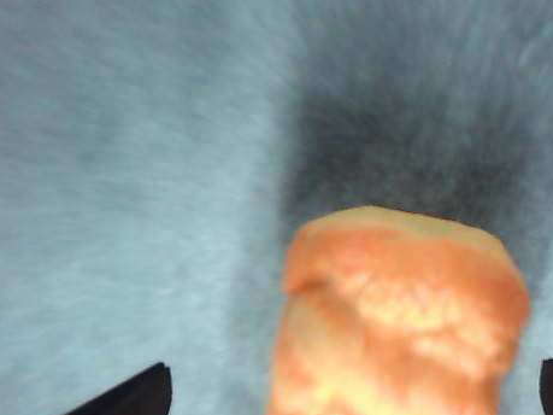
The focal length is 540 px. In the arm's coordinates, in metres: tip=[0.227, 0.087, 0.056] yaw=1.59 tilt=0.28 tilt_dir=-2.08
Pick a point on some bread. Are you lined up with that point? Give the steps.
Bread: at (388, 370)
Spot straight below the gripper: (359, 378)
Gap right in the picture ~ 0.009 m
Gap up in the picture ~ 0.011 m
Picture right, in the arm's axes = (cos(yaw), sin(yaw)) = (cos(1.59), sin(1.59)) = (-0.019, 1.000)
Picture up, in the arm's axes = (-sin(yaw), cos(yaw)) = (-1.000, -0.019)
Move = gap right * picture right + gap up * picture up = 0.009 * (-0.019, 1.000) + 0.011 * (-1.000, -0.019) = (-0.011, 0.009) m
Goal = tip + move = (0.227, 0.087) + (-0.011, 0.009) = (0.216, 0.096) m
Length of the move = sqrt((-0.011)**2 + 0.009**2) = 0.014 m
Lined up (within 0.02 m)? 0.014 < 0.02, so yes
